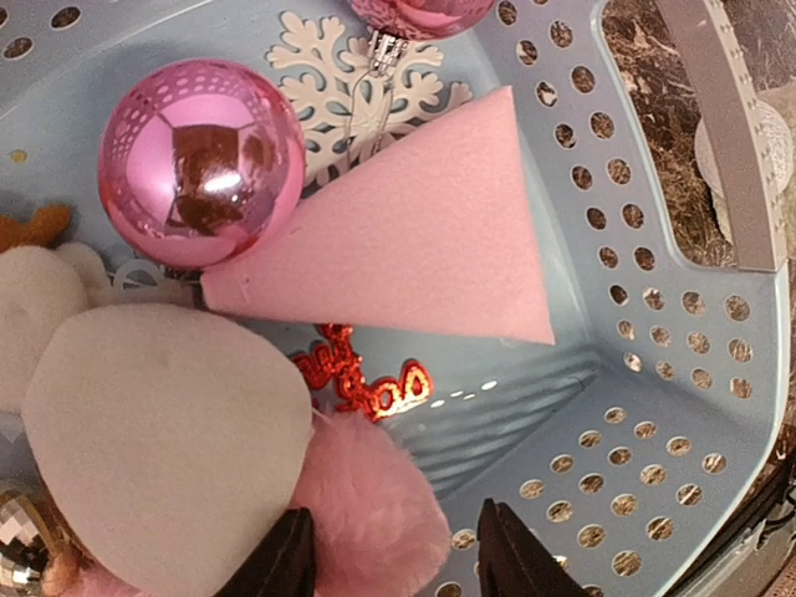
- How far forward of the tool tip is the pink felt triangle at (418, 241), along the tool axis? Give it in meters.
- Something like 0.053 m.
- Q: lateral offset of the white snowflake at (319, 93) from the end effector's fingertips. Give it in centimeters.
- Probably 2.3 cm to the left.
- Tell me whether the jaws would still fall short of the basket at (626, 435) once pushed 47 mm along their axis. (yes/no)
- no
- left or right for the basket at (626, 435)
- It's right for the basket at (626, 435).
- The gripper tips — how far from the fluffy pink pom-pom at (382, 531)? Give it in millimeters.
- 13 mm, roughly.
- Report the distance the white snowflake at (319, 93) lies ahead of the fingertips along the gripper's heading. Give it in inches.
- Roughly 2.5 in.
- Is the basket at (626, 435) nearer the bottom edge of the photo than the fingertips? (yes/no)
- No.
